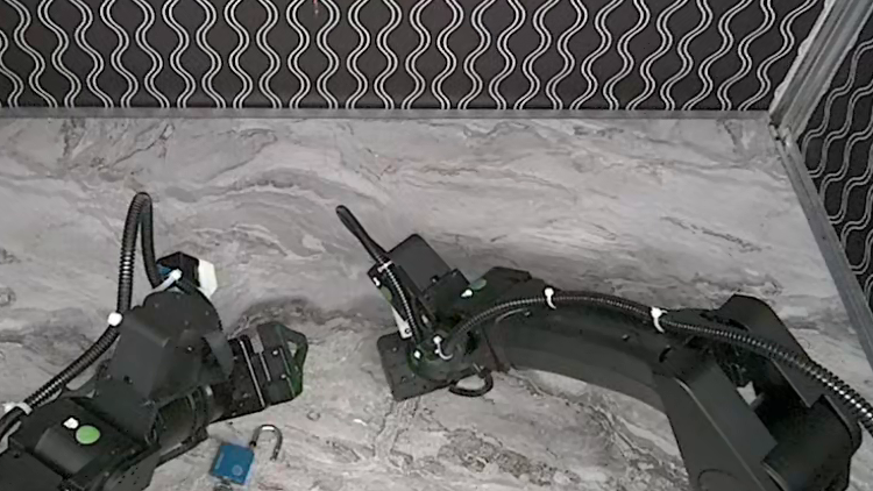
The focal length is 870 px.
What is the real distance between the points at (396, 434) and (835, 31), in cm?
76.6
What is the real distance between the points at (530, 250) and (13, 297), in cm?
63.4
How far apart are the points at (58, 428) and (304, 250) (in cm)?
52.7
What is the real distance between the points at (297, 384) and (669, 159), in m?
0.696
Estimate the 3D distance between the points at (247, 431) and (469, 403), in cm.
24.5
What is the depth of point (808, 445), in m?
0.527
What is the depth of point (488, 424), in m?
0.937
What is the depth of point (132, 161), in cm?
117.7
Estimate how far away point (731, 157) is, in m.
1.180
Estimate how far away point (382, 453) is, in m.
0.916
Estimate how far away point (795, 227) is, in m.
1.109
